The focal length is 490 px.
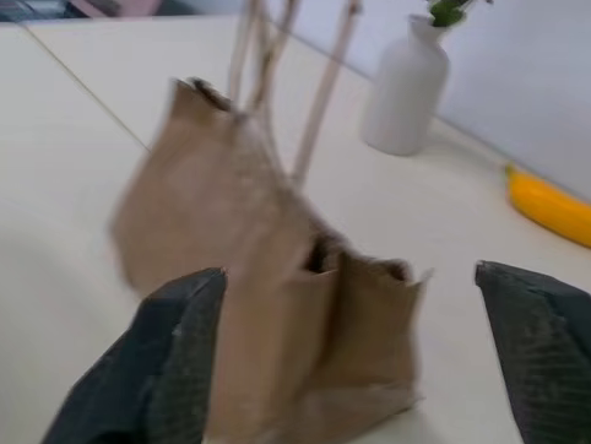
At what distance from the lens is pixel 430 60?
0.503 meters

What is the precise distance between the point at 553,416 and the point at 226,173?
0.185 metres

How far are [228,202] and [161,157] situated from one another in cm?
7.2

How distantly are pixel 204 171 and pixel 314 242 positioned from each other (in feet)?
0.293

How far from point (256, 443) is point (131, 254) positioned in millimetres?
139

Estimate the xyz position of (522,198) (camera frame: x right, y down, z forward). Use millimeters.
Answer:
(239, -25, 505)

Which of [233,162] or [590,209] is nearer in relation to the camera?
[233,162]

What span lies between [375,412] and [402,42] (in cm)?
39.4

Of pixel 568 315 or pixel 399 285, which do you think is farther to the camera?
pixel 399 285

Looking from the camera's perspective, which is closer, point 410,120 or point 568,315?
point 568,315

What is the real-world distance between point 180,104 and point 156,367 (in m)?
0.225

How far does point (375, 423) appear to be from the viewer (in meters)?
0.267

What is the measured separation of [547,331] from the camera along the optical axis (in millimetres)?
73

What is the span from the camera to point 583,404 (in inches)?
2.52

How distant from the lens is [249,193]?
0.714 feet

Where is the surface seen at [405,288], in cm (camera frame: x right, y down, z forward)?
(4.4, 2.7, 19.6)

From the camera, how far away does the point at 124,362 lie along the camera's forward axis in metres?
0.066

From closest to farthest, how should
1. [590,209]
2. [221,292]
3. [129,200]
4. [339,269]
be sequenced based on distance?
[221,292] < [339,269] < [129,200] < [590,209]

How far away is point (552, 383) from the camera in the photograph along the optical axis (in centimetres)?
7.1

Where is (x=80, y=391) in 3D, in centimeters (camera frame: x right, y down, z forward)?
(-2.9, 2.3, 6.4)

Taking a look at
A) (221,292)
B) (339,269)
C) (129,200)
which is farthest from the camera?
(129,200)

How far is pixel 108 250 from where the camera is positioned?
34.0 centimetres

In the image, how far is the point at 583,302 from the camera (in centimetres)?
7.4
